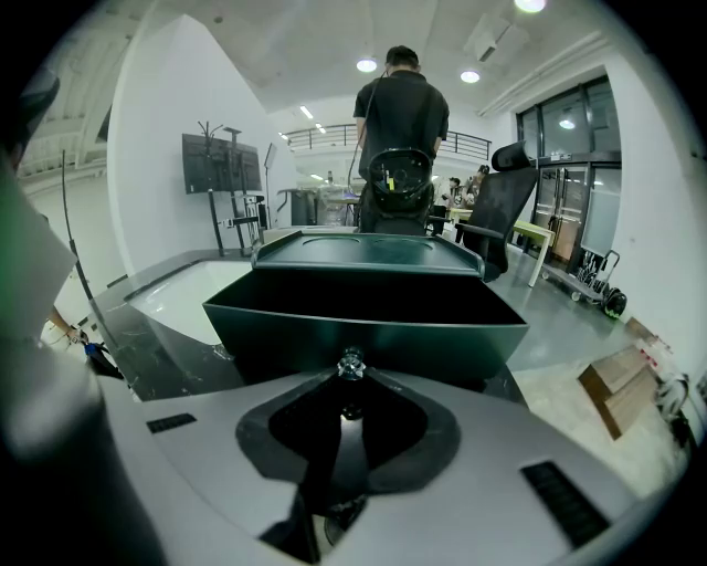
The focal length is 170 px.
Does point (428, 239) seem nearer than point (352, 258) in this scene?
No

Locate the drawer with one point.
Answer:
[365,316]

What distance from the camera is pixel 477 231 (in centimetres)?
57.6

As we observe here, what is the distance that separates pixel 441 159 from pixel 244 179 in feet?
17.175

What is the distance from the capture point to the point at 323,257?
153mm

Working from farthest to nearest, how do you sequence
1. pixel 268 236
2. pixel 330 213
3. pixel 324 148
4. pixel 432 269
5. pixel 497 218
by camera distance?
pixel 324 148
pixel 330 213
pixel 497 218
pixel 268 236
pixel 432 269

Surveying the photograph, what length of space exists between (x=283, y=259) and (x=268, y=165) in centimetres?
290.5

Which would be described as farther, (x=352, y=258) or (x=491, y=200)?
(x=491, y=200)

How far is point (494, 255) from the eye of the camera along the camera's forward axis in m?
0.712

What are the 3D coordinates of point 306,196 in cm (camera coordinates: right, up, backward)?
(-81.1, 164.8, -272.4)

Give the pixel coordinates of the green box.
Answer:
(365, 249)

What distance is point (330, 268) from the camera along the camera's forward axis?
0.471 ft

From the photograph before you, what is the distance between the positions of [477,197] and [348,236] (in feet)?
4.040

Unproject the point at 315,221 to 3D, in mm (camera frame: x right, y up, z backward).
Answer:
(-701, 1280, -3053)

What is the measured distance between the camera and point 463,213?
1867mm

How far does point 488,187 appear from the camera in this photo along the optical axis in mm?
816

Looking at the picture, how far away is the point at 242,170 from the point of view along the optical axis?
161.7 centimetres

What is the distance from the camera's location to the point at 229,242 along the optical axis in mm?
1884

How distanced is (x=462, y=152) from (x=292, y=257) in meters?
6.681
